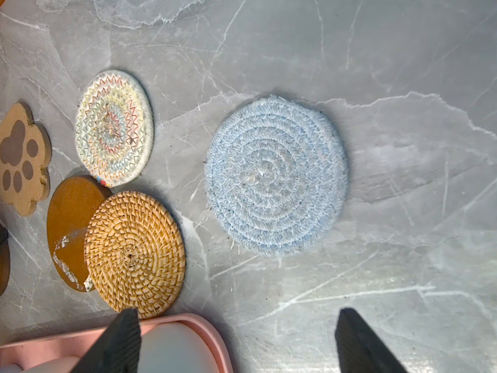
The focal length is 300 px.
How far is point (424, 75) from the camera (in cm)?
17.4
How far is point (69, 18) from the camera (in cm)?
32.8
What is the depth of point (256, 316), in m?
0.227
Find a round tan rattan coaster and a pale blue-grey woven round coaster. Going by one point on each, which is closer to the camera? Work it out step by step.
Round tan rattan coaster: pixel (132, 247), depth ≈ 26.9 cm
Pale blue-grey woven round coaster: pixel (275, 161), depth ≈ 21.2 cm
Compare the depths: 21.2 < 26.9
Closer: pale blue-grey woven round coaster
